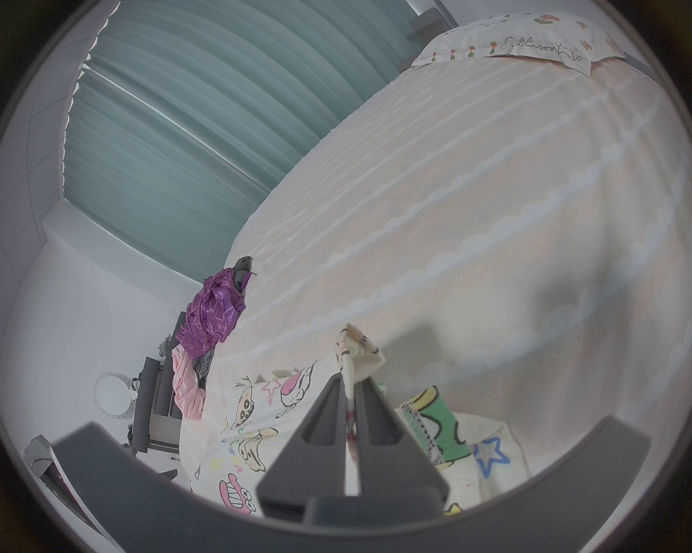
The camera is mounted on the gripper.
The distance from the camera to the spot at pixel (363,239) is 22 cm.
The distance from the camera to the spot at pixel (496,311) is 10 cm.
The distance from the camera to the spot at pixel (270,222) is 64 cm.
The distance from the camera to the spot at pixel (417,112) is 29 cm.
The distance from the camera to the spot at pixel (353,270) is 21 cm.
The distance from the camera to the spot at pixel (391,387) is 12 cm.
